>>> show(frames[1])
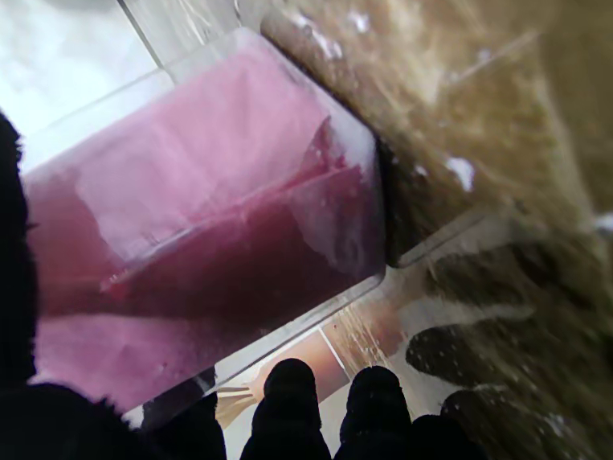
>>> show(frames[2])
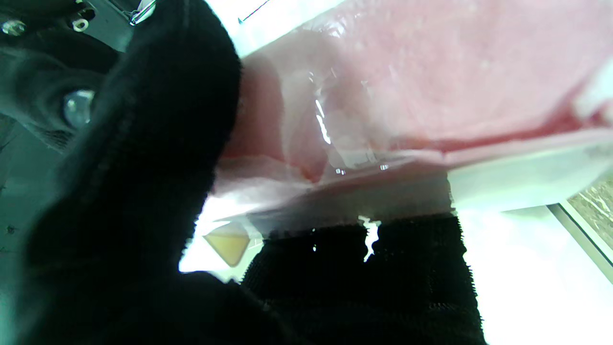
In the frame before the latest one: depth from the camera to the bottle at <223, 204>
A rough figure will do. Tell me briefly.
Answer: Estimated at 3 in.
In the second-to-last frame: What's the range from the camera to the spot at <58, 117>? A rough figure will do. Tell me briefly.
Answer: Close to 19 in.
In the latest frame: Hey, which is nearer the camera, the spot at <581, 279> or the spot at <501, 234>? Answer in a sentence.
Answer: Pretty sure it's the spot at <581, 279>.
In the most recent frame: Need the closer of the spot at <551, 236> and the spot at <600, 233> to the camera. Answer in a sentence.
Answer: The spot at <600, 233> is nearer.
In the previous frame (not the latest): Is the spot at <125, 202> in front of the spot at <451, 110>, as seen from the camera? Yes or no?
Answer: no
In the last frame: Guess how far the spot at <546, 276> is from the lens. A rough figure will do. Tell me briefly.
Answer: 17 in or so.
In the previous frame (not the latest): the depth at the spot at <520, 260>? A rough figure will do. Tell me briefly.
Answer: 3 in.
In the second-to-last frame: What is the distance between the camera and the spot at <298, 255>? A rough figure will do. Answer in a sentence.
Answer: The camera is 4 in from the spot at <298, 255>.
